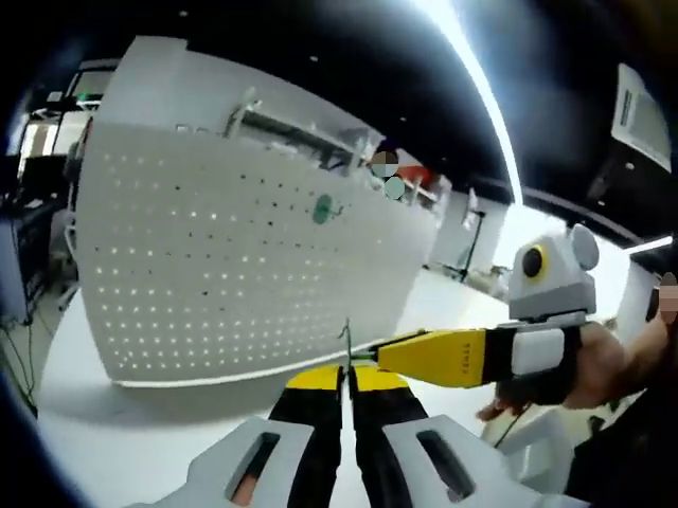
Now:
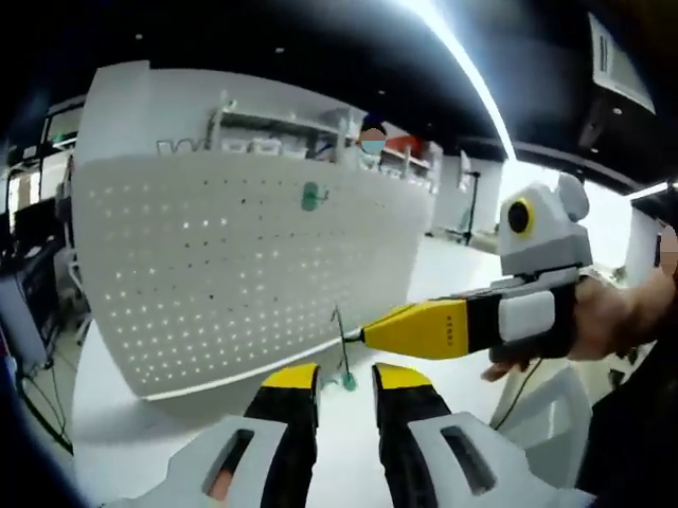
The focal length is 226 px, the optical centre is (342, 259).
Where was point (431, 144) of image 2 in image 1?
[442, 178]
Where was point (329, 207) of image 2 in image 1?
[340, 224]
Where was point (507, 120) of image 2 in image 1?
[520, 164]
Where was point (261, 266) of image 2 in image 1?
[261, 271]
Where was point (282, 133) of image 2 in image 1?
[299, 142]
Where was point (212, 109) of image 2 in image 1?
[236, 105]
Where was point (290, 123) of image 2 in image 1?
[309, 134]
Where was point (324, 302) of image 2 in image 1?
[317, 318]
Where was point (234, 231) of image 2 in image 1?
[241, 229]
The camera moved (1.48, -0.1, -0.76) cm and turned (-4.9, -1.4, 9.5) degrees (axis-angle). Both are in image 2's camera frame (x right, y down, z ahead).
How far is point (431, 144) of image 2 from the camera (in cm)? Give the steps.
Match in image 1: (442, 178)
Lens distortion: too large to triangulate
Depth by eye ≈ 440.2 cm
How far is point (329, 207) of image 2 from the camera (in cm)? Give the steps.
Match in image 1: (340, 224)
Lens distortion: small
With the camera's turn undone = (340, 224) rotated by (4.9, 1.4, -9.5) degrees = (338, 204)
Shift in x = 338 − 329 = 9 px, too small to triangulate
Depth by eye ≈ 36.3 cm
